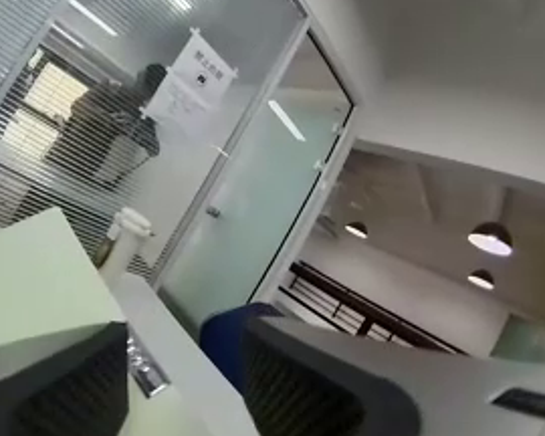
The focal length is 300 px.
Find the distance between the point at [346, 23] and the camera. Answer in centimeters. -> 195.2
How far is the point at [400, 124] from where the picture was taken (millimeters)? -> 2414
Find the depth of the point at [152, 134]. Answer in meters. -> 1.233
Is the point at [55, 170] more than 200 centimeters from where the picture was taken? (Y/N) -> N
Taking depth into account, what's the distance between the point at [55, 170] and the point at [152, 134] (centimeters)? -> 45.8
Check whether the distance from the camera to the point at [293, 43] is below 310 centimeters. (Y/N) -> Y
